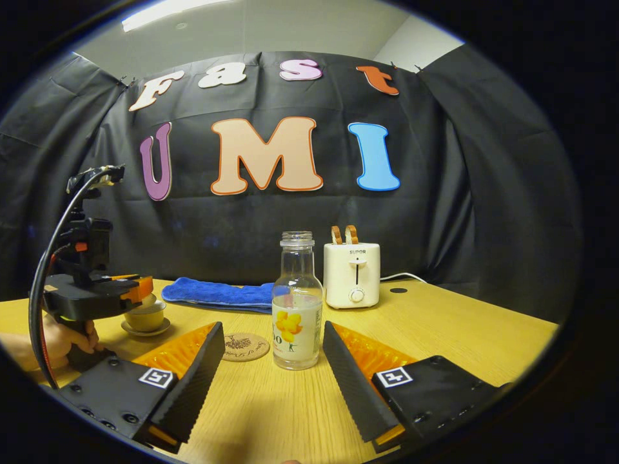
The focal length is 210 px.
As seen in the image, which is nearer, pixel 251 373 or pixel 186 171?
pixel 251 373

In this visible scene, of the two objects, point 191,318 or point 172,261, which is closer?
point 191,318

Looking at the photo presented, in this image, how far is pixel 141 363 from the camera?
2.35 inches

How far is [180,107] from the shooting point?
69.6 cm

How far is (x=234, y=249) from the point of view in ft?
2.424

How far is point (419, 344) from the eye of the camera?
11.51 inches

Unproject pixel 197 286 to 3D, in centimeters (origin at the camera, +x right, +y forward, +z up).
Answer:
(-36.5, 58.1, -20.7)

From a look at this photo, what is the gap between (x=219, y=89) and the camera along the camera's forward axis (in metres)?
0.713

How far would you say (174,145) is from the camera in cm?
69.4

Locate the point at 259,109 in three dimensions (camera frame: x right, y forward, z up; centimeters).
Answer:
(-19.5, 74.3, 62.2)

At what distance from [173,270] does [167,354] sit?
0.808 meters

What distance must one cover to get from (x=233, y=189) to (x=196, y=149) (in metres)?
0.278

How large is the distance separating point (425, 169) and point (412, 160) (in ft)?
0.266

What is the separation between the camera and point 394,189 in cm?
79.8

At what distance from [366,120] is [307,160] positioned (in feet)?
1.275

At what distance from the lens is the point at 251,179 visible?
741mm

